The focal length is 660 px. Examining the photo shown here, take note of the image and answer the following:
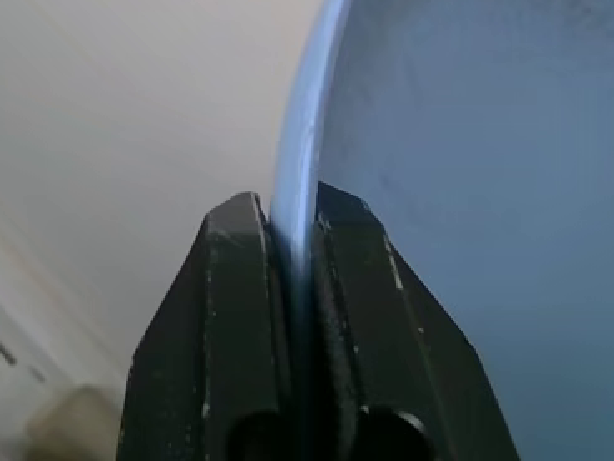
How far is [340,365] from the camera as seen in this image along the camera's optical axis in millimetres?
67

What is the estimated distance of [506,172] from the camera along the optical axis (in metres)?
0.158

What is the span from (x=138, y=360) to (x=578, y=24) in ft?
0.505

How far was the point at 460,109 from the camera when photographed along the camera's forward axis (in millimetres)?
145

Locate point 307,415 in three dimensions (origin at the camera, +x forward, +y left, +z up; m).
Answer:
(0.075, 0.000, -0.020)

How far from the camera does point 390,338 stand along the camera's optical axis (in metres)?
0.068

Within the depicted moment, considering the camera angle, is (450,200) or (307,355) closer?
(307,355)

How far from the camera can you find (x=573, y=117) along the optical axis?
7.01 inches

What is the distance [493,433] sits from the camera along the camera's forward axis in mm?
66

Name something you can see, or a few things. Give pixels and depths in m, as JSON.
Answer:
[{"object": "blue plate", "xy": [516, 185], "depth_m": 0.160}]

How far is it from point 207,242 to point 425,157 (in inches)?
2.88

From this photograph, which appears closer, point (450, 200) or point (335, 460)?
point (335, 460)

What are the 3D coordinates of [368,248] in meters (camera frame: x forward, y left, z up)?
(0.076, -0.007, -0.002)

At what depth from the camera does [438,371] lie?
0.067m

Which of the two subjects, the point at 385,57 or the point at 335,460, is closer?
the point at 335,460

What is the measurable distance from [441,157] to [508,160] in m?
0.025

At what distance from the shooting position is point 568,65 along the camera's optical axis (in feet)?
0.575
